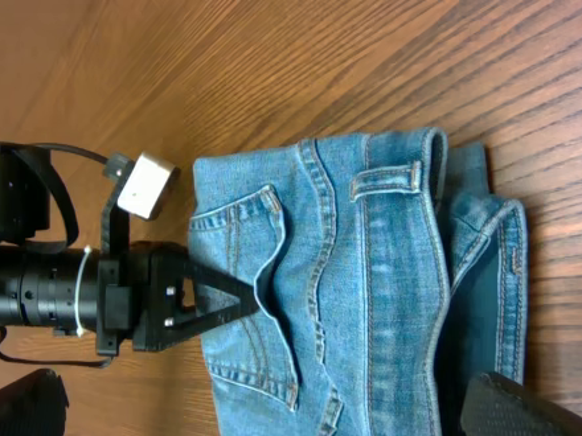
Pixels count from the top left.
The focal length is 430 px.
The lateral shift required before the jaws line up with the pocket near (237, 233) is 0.02 meters to the left.
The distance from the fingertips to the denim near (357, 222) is 0.13 meters.
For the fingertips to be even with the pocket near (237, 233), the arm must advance 0.18 meters.
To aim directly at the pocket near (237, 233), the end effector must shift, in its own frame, down.
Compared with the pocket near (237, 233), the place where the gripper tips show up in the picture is lower.
